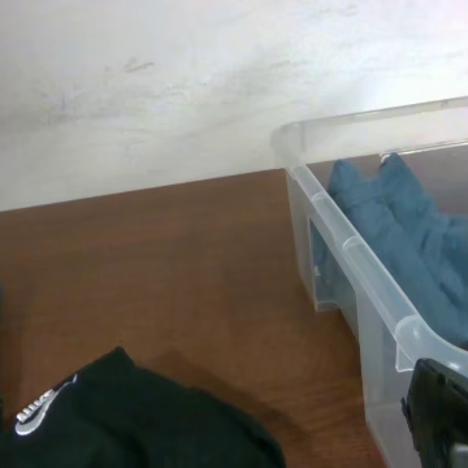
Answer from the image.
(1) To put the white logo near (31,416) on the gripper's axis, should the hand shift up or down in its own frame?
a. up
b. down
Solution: b
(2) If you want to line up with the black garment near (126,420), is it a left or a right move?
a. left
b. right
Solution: a
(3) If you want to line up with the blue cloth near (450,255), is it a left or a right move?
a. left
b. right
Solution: b
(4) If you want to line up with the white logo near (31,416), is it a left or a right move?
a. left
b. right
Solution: a
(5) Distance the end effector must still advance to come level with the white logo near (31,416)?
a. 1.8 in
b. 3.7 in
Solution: b
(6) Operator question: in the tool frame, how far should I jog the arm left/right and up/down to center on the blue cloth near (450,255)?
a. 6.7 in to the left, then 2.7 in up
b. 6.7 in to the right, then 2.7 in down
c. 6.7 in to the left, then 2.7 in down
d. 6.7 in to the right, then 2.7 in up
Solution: b
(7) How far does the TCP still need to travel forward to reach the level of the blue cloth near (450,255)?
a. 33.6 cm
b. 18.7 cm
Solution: b
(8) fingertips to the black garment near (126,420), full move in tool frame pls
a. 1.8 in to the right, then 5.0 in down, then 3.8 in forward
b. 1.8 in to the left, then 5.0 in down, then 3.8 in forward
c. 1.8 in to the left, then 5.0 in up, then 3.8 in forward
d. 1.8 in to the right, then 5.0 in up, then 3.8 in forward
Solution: b
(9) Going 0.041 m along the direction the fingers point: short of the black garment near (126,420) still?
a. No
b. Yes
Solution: b
